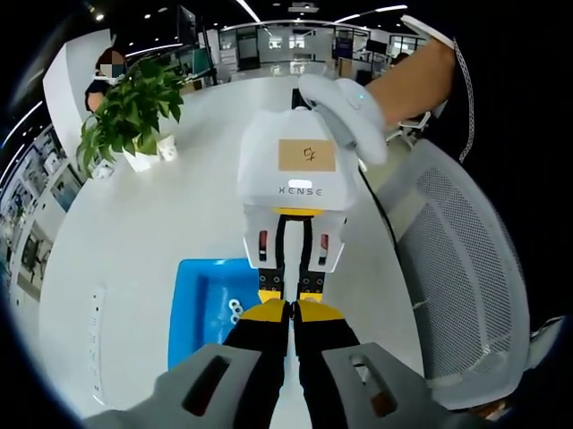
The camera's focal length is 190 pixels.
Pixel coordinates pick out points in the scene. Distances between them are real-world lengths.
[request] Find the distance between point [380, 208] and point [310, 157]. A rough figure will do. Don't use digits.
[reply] three hundred twenty millimetres
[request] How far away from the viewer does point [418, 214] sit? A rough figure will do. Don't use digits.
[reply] two hundred ninety-six millimetres
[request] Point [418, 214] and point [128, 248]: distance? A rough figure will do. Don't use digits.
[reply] five hundred ninety-one millimetres
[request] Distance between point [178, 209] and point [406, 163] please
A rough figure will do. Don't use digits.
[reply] four hundred sixty-one millimetres
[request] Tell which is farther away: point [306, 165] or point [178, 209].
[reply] point [178, 209]
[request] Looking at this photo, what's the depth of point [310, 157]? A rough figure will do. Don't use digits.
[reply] eighty-two millimetres
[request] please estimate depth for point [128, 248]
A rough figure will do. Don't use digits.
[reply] two hundred ninety-one millimetres
